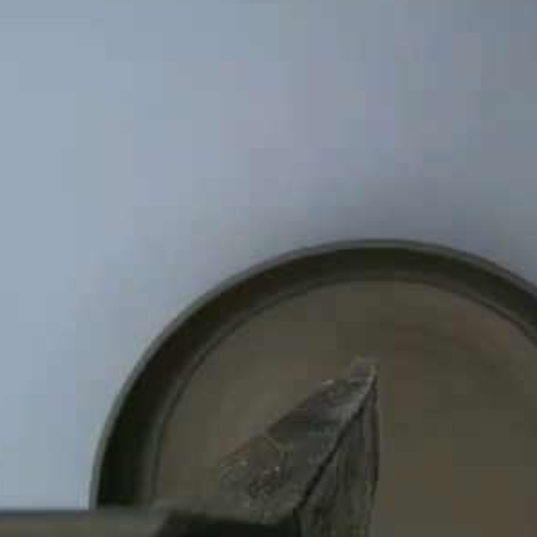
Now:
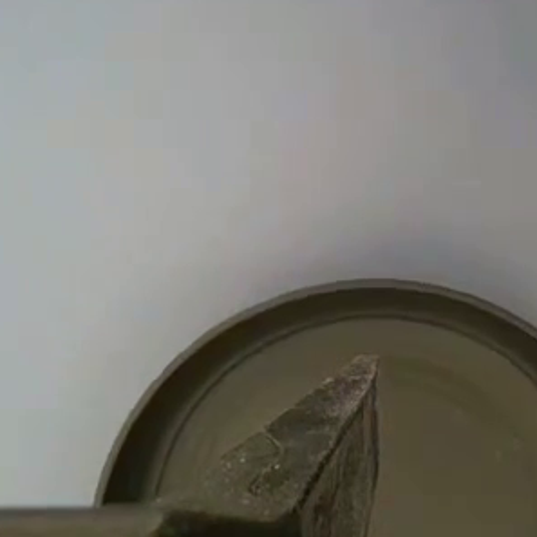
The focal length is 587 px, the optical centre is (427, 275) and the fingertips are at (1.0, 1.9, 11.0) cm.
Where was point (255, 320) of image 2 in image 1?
[256, 281]
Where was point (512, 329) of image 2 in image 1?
[522, 294]
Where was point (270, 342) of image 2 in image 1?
[271, 303]
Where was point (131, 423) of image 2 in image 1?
[130, 384]
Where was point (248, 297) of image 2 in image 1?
[247, 257]
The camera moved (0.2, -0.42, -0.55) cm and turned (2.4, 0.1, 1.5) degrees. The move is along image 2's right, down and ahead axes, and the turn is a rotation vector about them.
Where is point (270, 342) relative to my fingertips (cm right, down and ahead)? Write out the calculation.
Same point in image 1: (271, 303)
Lens distortion: small
Without the rotation = (271, 303) rotated by (-2.4, -0.1, -1.5) degrees = (271, 332)
Shift in y = 332 - 342 = -10 px
Pixels from centre = 332 - 275 = 57 px
Depth = (focal length * move down - pixels from centre * move ahead) / shift = (587 * (-0.42) - 57 * (-0.55)) / (-10) = (-246.54 - (-31.35)) / (-10) = -215.19 / (-10) = 21.5 cm
Right of the camera = (x - centre x) * depth / focal length = (270 - 427) * 21.5 / 587 = -5.8 cm
Down from the camera = (y - centre y) * depth / focal length = (342 - 275) * 21.5 / 587 = 2.5 cm
Offset = (right, down, depth) - fingertips = (-5.8, 2.5, 21.5) - (1.0, 1.9, 11.0) = (-6.8, 0.6, 10.5) cm
If I closed now, would that point be between the fingertips? no
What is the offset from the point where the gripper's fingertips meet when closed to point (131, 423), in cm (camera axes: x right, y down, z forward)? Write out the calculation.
Same point in image 1: (130, 384)
Lens distortion: small
Without the rotation = (130, 384) rotated by (-2.4, -0.1, -1.5) degrees = (129, 418)
Shift in y = 418 - 423 = -5 px, too small to triangulate
Depth by eye ~ 20.1 cm
Right of the camera ~ -10.3 cm
Down from the camera ~ 5.2 cm
Offset = (right, down, depth) - fingertips = (-10.3, 5.2, 20.1) - (1.0, 1.9, 11.0) = (-11.3, 3.3, 9.1) cm
If I closed now, would that point be between the fingertips? no
